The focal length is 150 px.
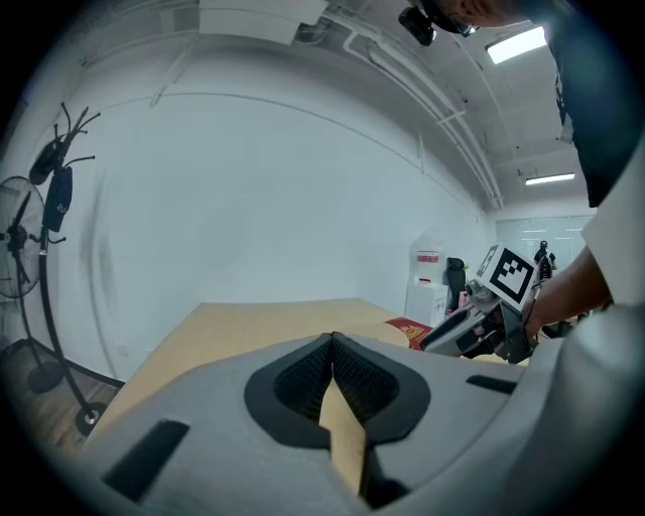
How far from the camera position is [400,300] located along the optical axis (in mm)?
1289

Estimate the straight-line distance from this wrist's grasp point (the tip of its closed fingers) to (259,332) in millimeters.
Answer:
490

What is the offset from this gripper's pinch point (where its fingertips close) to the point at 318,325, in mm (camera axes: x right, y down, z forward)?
(-38, 219, 476)

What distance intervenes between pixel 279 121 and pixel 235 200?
2.058 ft

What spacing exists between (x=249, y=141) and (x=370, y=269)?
3.887ft

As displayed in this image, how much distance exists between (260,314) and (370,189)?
1.123 metres

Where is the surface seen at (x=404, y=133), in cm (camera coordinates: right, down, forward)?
(89.9, -143.7, 134.5)

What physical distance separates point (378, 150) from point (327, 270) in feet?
3.776

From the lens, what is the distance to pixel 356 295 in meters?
1.071

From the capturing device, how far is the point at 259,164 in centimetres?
76.1

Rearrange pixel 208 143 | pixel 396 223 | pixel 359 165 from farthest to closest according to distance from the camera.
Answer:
pixel 396 223
pixel 359 165
pixel 208 143

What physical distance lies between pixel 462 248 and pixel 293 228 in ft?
8.515

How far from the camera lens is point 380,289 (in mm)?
1171

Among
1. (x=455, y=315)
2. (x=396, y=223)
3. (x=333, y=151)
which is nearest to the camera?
(x=455, y=315)

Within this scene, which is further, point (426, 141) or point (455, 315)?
point (426, 141)

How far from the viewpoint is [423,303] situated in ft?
3.813

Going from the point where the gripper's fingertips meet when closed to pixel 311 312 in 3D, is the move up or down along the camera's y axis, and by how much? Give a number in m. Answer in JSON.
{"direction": "down", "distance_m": 0.216}

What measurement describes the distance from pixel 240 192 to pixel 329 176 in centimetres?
57.0

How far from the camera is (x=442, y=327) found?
21.0 cm

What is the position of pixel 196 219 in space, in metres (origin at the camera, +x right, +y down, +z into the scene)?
(-0.677, -0.202, 0.635)

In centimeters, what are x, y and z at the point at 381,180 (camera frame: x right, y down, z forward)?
(46.2, -65.0, 115.9)

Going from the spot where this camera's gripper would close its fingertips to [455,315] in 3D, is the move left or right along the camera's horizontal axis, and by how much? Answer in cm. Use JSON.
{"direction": "right", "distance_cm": 21.3}

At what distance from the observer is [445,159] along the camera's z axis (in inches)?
69.73

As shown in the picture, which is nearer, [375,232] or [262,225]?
[262,225]

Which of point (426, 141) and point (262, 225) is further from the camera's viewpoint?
point (426, 141)

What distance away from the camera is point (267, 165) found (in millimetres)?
781

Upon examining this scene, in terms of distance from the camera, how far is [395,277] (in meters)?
1.246
